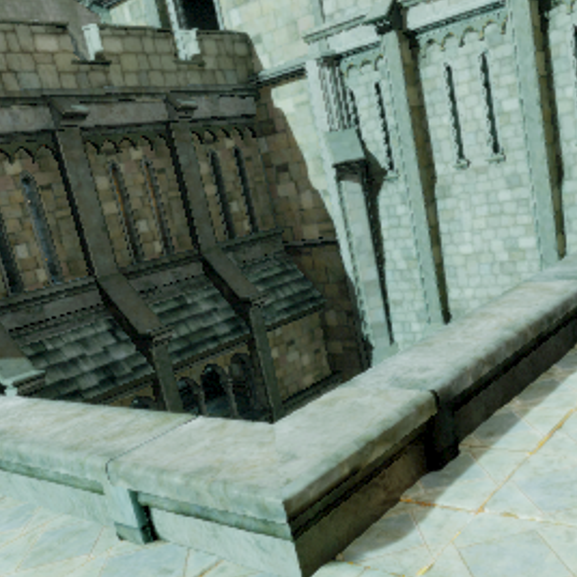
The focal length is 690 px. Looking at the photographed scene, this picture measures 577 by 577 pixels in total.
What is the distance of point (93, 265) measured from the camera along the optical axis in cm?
1683

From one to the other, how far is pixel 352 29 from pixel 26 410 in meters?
14.8

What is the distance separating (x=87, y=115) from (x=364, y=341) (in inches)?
363

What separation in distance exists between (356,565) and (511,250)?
562 inches

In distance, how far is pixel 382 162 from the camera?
19.0 m

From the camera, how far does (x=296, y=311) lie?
65.7 ft

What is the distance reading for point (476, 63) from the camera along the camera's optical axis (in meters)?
16.4

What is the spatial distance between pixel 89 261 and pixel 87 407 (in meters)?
11.4

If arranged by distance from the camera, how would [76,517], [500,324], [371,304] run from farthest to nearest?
[371,304] > [500,324] > [76,517]

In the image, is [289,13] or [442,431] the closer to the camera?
[442,431]

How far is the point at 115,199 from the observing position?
17.7 meters

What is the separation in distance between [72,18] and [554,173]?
48.2m

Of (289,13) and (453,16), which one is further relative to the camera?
(289,13)

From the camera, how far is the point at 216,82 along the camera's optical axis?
19889 mm

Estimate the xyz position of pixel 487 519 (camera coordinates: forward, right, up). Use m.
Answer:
(3.83, 1.17, -1.36)

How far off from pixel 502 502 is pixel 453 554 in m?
0.59

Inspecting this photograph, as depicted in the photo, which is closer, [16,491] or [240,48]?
[16,491]

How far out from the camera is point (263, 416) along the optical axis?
1889 centimetres

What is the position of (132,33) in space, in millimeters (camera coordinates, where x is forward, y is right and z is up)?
(18037, -3708, 6194)

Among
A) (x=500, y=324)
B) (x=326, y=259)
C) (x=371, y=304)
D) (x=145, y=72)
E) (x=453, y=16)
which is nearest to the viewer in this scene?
(x=500, y=324)

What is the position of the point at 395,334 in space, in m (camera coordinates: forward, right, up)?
(19.67, 3.15, -1.38)

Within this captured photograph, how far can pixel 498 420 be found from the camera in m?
5.21

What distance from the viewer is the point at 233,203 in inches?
804
